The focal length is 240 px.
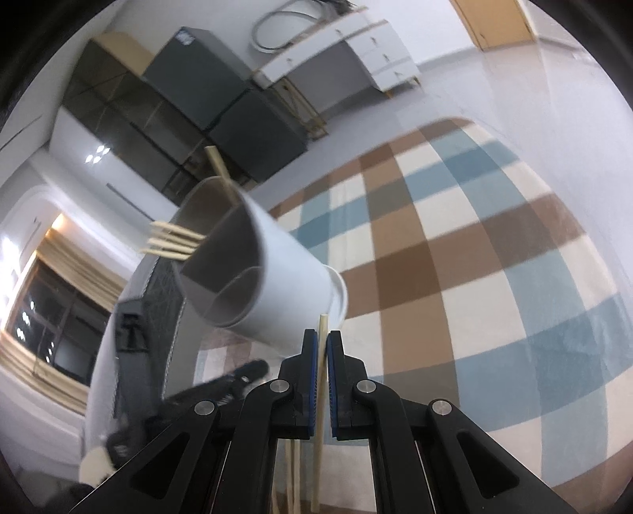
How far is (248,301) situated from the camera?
7.71 inches

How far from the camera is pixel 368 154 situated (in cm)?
40.1

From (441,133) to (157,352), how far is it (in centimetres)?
97.7

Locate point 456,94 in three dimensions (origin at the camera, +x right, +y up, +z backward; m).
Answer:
(0.777, 1.052, -0.970)

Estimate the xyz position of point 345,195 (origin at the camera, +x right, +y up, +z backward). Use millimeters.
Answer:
(36, 126, -372)

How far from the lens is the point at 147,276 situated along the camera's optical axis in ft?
2.491

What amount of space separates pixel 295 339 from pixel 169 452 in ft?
0.575

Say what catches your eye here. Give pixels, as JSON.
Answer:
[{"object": "single stick", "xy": [219, 165]}, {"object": "white dresser", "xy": [358, 49]}]

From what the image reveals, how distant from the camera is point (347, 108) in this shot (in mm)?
1712

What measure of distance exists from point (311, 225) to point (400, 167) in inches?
6.58

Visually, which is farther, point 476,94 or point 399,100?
point 399,100

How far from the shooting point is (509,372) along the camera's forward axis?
0.130 m

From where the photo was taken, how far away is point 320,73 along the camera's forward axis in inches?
60.24

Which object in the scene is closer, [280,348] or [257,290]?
[257,290]

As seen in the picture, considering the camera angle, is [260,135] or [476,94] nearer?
[476,94]

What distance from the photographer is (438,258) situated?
0.718ft

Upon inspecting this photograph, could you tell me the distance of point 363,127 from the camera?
1.338m

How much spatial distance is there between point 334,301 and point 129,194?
2648mm
